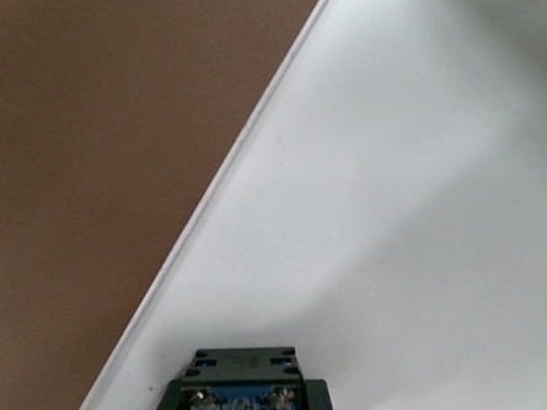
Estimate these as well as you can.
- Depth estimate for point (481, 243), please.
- 6.3 inches
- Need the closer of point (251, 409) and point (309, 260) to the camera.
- point (251, 409)
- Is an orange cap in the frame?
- nope
